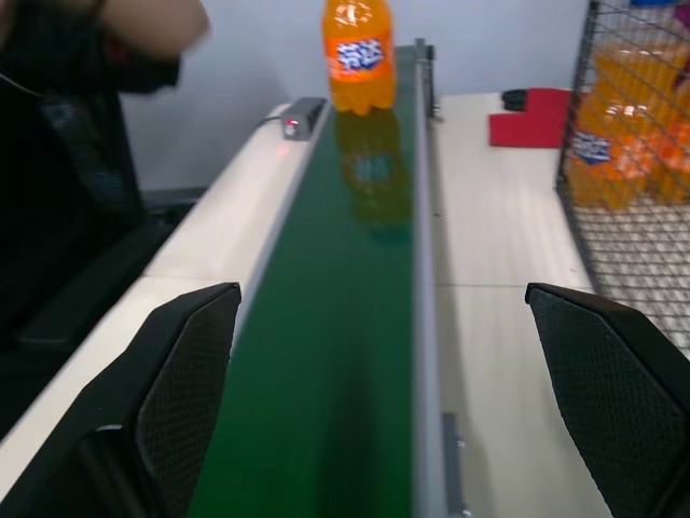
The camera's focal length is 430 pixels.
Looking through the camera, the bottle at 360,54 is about 0.387 m away.
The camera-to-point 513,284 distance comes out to 0.301 m.
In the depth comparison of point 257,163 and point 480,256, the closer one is point 480,256.
